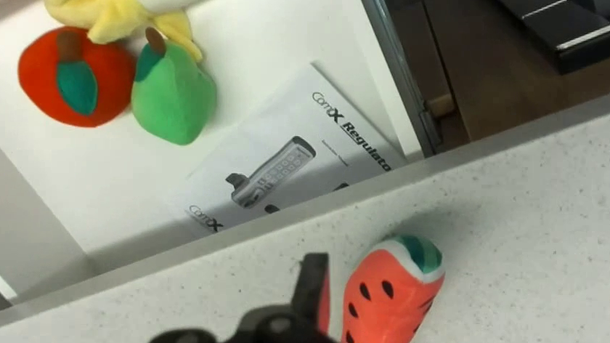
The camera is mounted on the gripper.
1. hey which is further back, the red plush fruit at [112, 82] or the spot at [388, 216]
The red plush fruit at [112, 82] lies farther out.
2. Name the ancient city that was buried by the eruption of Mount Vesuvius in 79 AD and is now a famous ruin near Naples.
The city was Pompeii.
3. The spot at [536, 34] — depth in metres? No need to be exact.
The depth is 0.45 m.
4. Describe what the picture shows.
Soft toy fruits and a printed paper lie in an open white drawer, with a watermelon slice toy on the speckled surface and a dark gripper at the bottom edge.
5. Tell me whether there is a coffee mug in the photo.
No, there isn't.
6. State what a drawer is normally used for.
A drawer is normally used for storing things out of the way.
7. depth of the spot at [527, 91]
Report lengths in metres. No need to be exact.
That's 0.40 m.
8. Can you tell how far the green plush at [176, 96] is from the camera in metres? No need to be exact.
Depth: 0.44 m.
